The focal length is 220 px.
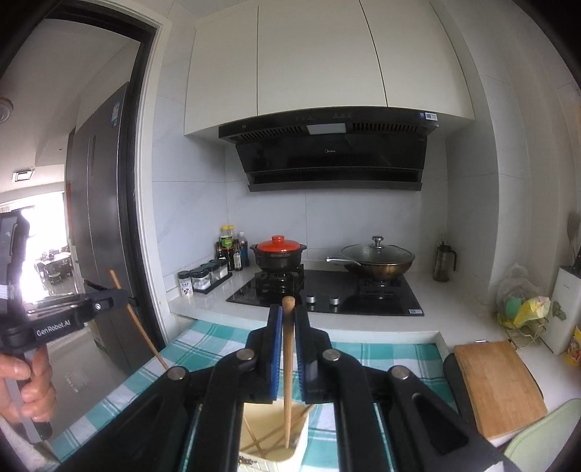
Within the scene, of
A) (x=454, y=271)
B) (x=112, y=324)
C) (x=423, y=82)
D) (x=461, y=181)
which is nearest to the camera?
(x=423, y=82)

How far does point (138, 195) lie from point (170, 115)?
0.395 meters

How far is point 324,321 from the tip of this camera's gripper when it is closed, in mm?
610

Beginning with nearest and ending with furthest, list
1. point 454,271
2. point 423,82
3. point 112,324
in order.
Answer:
point 423,82
point 454,271
point 112,324

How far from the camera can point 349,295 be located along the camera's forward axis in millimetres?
858

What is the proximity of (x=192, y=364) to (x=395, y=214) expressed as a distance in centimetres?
110.9

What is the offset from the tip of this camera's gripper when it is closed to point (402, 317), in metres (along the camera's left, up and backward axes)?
(-0.390, -0.189, -0.530)

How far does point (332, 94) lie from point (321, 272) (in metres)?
0.834

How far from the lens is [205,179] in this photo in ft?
3.533

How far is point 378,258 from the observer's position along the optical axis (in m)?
0.769

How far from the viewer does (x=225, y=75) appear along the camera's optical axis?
2.429 ft

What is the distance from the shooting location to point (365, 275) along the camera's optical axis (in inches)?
31.41

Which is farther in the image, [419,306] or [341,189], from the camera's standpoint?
[341,189]

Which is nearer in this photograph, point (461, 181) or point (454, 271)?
point (461, 181)

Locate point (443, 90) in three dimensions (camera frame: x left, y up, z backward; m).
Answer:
(-0.597, 0.613, -0.521)

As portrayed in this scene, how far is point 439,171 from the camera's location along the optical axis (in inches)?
36.19

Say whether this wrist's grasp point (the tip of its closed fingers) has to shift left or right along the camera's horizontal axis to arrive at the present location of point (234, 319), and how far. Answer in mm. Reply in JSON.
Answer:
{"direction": "left", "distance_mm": 187}

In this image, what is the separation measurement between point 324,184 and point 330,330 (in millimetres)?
694

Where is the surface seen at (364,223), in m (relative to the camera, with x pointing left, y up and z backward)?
(-0.403, 0.142, -1.108)

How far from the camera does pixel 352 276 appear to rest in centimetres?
105.6

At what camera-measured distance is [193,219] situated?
100.6 centimetres

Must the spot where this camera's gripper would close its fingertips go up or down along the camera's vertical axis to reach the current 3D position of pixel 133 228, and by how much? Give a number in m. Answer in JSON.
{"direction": "up", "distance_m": 0.124}

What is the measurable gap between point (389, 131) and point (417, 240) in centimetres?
59.0

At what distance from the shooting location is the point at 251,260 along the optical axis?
131.6 centimetres

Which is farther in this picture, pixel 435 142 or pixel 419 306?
pixel 435 142

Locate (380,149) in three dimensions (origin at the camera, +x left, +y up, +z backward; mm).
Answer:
(-412, 445, -846)

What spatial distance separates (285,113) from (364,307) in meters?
0.782
